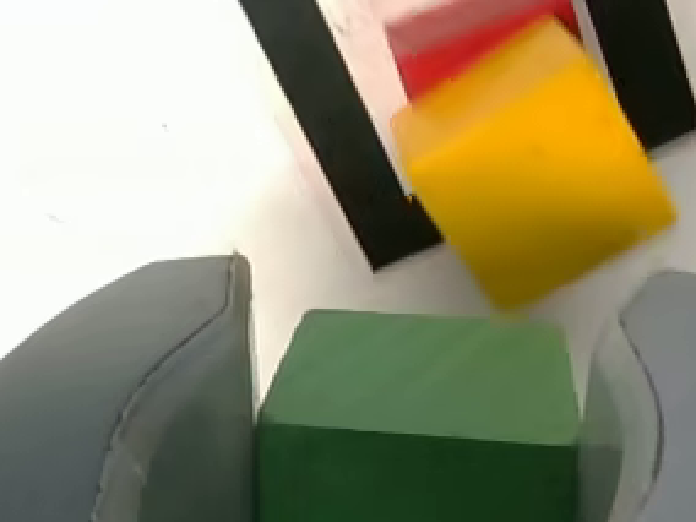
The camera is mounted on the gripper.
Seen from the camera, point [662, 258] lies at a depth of 11.4 in.
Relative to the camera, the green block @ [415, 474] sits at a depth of 4.4 in.
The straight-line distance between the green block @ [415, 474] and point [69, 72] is 7.3 in.
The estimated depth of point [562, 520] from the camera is 4.4 in.
